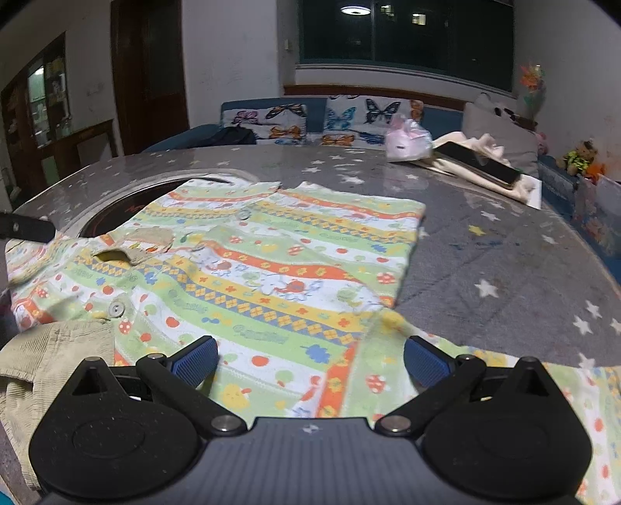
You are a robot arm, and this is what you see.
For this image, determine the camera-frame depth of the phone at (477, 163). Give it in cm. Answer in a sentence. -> The estimated depth of the phone at (477, 163) from the camera is 42 centimetres.
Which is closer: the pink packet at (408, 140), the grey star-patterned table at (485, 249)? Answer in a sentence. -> Of the grey star-patterned table at (485, 249) and the pink packet at (408, 140), the one nearer the lens is the grey star-patterned table.
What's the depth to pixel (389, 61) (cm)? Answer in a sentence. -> In camera coordinates, pixel (389, 61) has a depth of 205 centimetres.
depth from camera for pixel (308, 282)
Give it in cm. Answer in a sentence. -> Looking through the camera, pixel (308, 282) is about 20 centimetres away.
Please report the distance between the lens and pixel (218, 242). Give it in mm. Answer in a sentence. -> Pixel (218, 242) appears at a camera distance of 246 millimetres.
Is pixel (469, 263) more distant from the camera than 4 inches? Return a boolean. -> True
